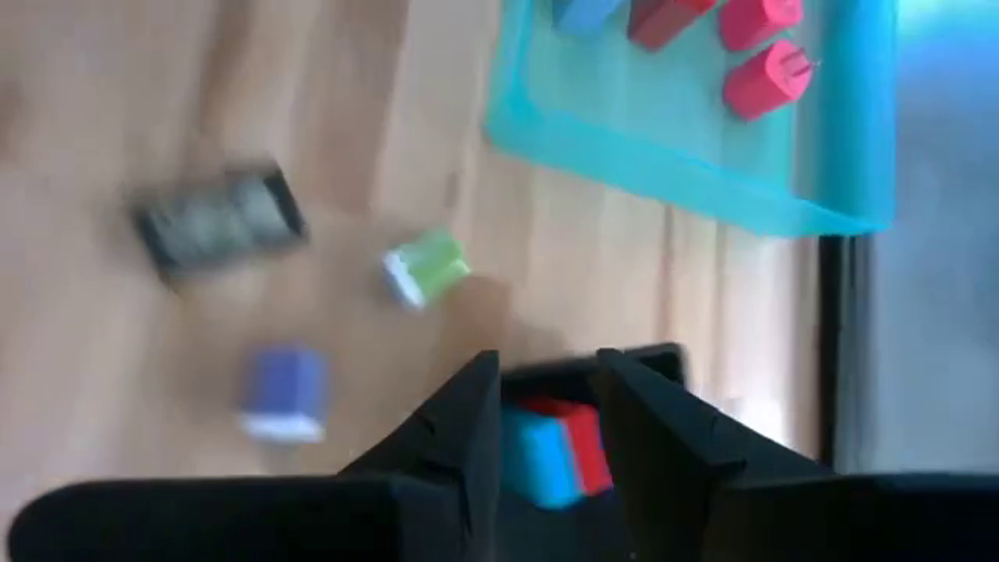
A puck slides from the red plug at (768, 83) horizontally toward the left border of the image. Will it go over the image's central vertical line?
yes
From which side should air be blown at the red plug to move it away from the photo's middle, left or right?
left
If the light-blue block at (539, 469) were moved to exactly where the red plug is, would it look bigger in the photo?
no
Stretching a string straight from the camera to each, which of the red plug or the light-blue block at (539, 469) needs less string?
the light-blue block
